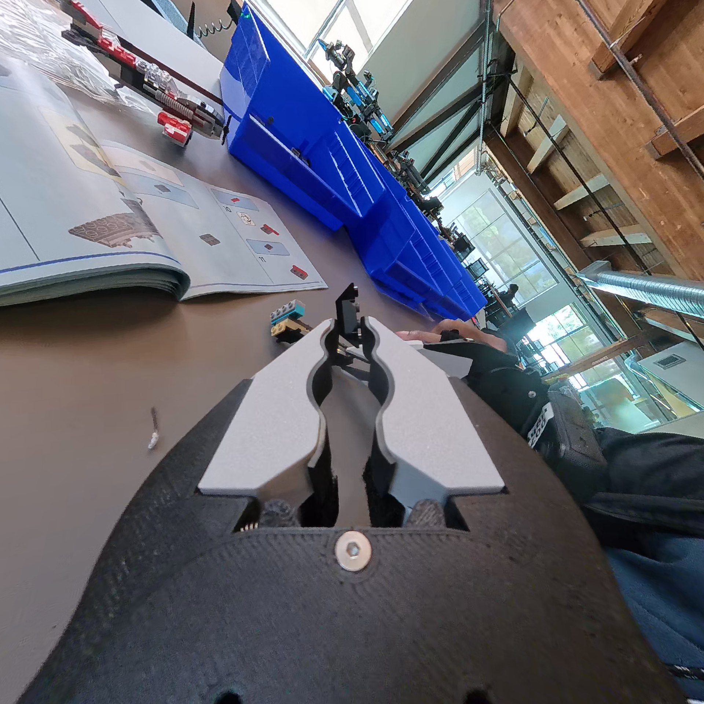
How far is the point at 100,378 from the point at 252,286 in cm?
13.1

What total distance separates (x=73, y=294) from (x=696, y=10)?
490.3 cm

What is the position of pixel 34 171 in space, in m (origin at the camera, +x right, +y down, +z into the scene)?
(-0.138, -0.079, 0.129)

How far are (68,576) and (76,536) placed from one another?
0.038ft

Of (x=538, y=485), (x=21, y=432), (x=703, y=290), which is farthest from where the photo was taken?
(x=703, y=290)

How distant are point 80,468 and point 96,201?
0.121 metres

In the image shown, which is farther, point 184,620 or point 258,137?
point 258,137

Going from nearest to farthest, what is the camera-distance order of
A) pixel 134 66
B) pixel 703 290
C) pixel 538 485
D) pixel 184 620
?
pixel 184 620, pixel 538 485, pixel 134 66, pixel 703 290

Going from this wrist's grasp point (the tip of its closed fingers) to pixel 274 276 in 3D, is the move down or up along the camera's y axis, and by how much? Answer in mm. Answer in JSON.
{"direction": "up", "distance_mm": 56}

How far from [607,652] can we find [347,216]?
489 mm

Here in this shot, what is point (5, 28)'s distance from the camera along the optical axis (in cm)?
19.8

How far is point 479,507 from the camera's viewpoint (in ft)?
0.199

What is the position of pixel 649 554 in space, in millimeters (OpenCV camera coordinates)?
(258, 175, 256)

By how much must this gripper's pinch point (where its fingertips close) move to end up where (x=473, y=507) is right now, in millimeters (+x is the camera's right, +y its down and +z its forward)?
(25, 48, -92)

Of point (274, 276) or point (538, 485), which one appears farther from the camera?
point (274, 276)

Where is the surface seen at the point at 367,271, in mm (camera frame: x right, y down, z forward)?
(27, -137, 501)

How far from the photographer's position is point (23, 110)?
13.8 cm

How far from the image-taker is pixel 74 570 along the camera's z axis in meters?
0.097

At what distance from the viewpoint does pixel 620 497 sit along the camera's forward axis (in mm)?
283

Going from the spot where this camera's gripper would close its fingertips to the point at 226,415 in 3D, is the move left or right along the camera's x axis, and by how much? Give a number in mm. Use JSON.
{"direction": "left", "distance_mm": 35}

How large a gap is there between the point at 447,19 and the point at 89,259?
5780mm

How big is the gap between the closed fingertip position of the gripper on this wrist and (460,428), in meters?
0.088

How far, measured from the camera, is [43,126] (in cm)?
14.1

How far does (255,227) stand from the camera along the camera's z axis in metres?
0.307

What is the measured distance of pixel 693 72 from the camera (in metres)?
2.865

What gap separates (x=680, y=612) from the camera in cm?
21.9

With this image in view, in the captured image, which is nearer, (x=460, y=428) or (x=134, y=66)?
(x=460, y=428)
